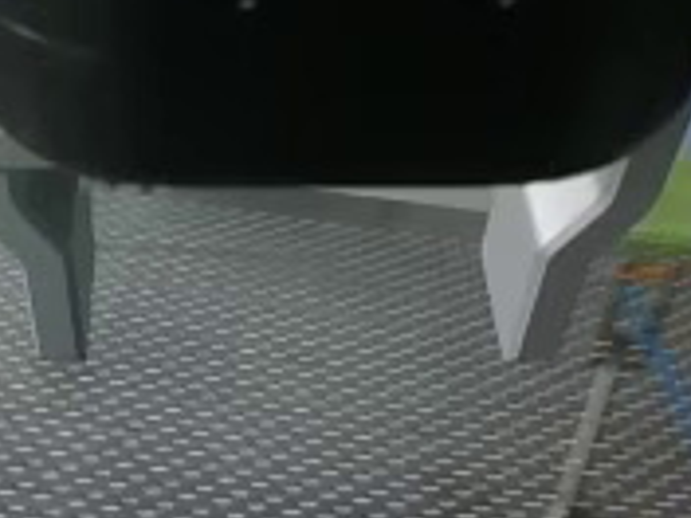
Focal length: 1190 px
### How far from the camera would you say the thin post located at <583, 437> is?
68.5 cm.

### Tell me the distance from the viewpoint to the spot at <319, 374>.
79.8 cm.

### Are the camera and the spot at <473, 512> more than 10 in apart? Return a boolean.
True

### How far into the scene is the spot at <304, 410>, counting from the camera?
75.9 cm.

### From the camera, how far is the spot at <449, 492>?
71.1 cm.

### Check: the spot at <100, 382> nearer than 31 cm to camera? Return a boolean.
False

